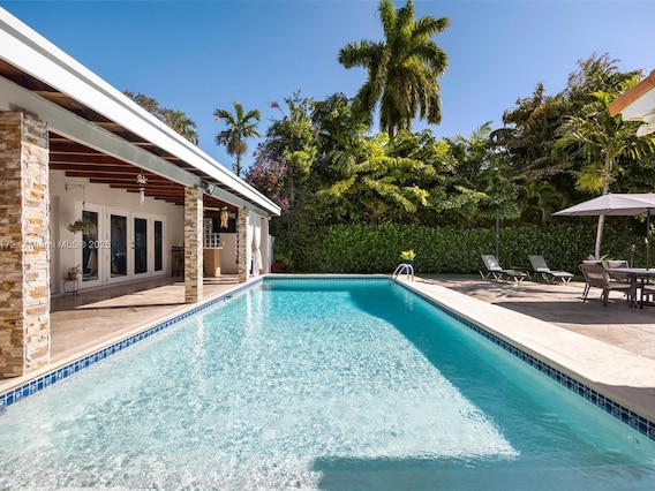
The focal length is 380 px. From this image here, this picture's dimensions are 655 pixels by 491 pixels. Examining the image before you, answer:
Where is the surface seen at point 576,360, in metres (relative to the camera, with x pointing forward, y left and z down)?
(4.13, -2.74, 1.26)

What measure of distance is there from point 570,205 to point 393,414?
50.7 feet

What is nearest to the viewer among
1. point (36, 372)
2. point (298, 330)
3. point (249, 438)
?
point (249, 438)

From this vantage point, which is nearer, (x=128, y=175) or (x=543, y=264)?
(x=128, y=175)

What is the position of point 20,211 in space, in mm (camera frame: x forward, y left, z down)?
(3582, 2881, -320)

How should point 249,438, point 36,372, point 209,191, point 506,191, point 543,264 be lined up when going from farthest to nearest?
point 506,191 → point 543,264 → point 209,191 → point 36,372 → point 249,438

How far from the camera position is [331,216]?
53.9ft

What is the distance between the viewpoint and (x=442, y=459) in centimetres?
286

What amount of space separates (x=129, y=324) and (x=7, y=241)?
266 centimetres

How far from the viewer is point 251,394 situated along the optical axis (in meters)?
4.03

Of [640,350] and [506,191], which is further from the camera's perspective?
[506,191]

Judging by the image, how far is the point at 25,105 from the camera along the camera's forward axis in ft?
11.9

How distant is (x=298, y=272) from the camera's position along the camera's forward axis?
1633 centimetres

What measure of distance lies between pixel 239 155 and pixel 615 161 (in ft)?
64.5

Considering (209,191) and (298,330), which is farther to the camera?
(209,191)

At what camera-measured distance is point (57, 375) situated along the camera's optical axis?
405cm

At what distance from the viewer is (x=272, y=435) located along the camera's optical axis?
3.21m

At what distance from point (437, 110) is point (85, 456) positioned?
771 inches

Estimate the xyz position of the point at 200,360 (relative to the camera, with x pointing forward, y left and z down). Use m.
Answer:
(5.15, 1.73, 1.55)

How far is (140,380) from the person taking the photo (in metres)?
4.38

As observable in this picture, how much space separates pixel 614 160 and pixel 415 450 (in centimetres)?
1453

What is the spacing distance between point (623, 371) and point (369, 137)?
48.5ft

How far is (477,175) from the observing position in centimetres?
1636
